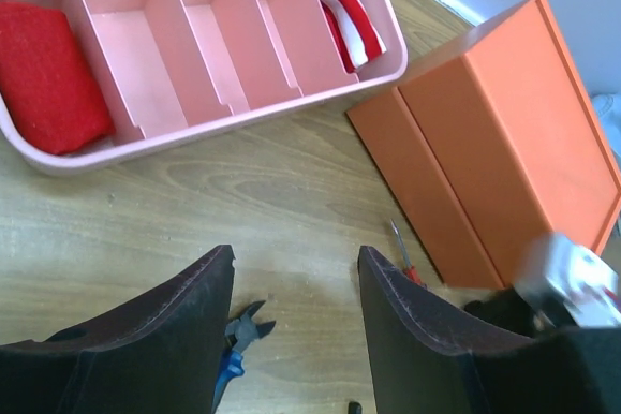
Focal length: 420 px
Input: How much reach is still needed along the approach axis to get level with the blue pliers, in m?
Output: 0.050 meters
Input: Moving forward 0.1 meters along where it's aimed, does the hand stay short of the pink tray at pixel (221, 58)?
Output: Yes
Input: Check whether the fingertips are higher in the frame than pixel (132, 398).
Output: Yes
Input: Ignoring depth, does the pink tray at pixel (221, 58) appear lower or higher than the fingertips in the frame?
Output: Higher
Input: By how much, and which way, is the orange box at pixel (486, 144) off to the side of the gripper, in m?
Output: Right: 0.148 meters
